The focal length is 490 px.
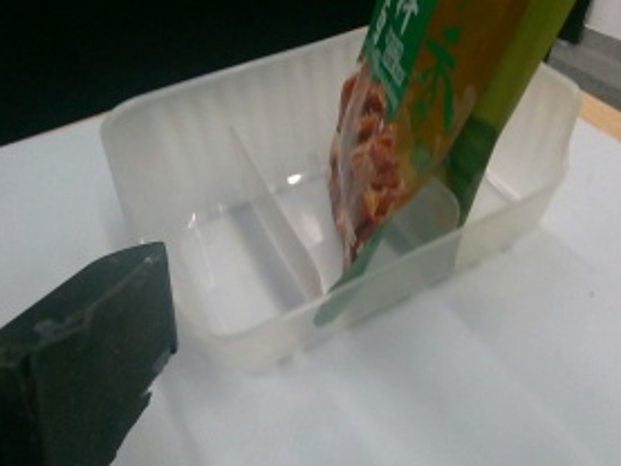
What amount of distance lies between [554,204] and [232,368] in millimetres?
229

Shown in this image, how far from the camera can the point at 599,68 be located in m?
1.58

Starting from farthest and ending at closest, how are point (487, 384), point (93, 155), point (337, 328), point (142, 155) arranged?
1. point (93, 155)
2. point (142, 155)
3. point (337, 328)
4. point (487, 384)

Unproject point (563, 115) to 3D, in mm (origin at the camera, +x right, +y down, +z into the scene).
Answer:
(144, -67, 261)

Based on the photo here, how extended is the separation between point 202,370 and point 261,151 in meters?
0.14

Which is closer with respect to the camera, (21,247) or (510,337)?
(510,337)

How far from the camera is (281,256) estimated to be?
31.0cm

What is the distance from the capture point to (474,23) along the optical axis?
0.17m

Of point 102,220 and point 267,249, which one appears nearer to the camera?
point 267,249

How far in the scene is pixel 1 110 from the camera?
114.7 centimetres

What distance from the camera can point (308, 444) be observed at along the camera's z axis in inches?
9.11

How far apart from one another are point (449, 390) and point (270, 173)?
0.19 metres

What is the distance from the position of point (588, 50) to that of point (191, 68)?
1.39 metres

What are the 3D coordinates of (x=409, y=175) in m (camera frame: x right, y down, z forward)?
(0.042, -0.024, 0.201)

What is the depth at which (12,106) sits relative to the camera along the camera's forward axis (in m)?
1.15

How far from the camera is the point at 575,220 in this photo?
30.0cm

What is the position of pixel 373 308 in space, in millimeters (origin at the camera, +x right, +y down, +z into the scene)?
(35, 41, 262)

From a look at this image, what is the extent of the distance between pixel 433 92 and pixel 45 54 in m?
1.16

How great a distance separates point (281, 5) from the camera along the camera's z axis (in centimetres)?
129.8

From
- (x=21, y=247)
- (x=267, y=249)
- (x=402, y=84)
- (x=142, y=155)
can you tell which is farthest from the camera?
(x=21, y=247)

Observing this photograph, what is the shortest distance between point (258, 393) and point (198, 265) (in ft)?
0.32

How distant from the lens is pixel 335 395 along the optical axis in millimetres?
245
